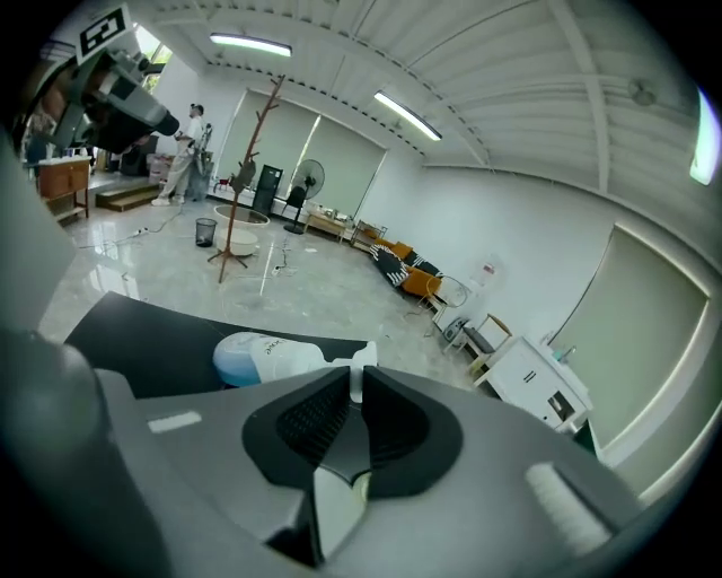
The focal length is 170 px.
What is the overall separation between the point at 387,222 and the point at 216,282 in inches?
151.89

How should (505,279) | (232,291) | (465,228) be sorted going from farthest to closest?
(465,228) → (505,279) → (232,291)

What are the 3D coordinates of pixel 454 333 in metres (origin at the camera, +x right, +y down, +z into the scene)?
(1.293, 0.676, 2.044)

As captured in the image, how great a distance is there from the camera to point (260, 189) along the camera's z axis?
8.600ft

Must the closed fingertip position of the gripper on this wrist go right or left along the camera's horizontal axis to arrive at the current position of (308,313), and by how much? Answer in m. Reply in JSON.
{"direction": "left", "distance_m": 0.414}

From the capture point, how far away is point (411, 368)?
1391 mm

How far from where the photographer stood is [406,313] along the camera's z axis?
90.22 inches

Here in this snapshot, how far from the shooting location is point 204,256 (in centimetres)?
138.4

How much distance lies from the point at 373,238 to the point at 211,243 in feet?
10.689

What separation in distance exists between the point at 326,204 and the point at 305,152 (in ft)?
4.085

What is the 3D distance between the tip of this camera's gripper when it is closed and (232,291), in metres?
1.509

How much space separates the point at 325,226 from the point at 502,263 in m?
3.386

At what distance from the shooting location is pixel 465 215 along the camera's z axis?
8.388 ft

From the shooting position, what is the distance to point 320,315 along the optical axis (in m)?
1.510

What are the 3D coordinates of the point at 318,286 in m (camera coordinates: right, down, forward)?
(-0.430, 0.040, 1.921)

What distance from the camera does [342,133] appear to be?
299.0 centimetres

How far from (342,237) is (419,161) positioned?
265.5 centimetres

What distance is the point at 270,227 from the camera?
9.311ft

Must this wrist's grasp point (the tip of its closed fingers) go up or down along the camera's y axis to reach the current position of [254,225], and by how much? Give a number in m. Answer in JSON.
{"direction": "up", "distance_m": 0.609}

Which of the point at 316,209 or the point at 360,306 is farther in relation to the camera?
the point at 316,209

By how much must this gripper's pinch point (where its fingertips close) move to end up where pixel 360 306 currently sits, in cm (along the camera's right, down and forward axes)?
(5.2, 22.0, 183.9)

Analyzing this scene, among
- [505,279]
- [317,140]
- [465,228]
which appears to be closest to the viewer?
[505,279]

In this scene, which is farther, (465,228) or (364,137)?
(364,137)

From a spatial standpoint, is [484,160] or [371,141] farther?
[371,141]

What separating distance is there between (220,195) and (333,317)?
12.096 feet

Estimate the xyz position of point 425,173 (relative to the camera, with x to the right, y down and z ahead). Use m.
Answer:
(1.665, -2.627, 3.544)

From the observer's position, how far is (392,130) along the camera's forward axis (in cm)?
292.9
